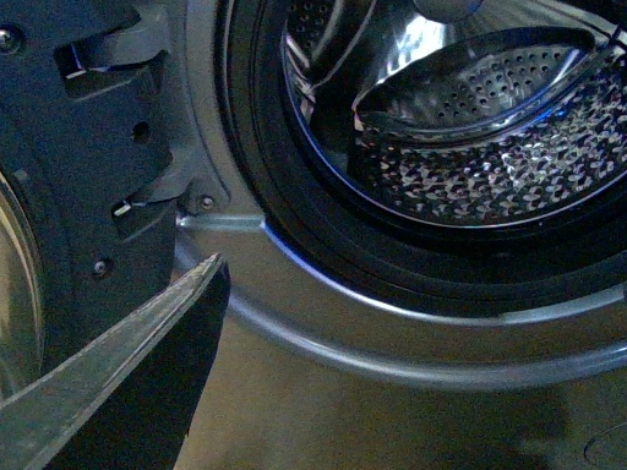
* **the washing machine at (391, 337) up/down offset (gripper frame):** down by 23cm
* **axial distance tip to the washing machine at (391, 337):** 20cm
